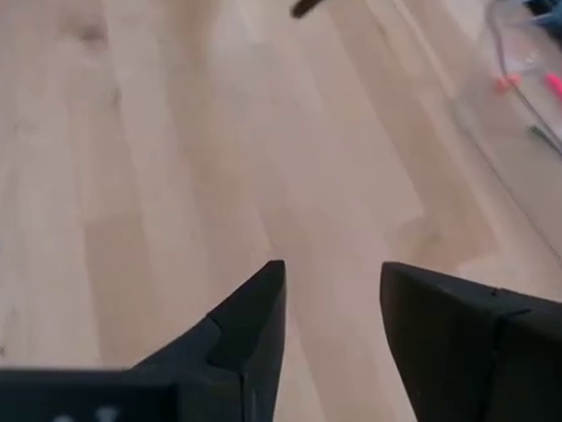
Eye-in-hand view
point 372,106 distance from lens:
43 centimeters
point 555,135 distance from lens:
43 centimeters
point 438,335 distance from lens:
8 centimeters
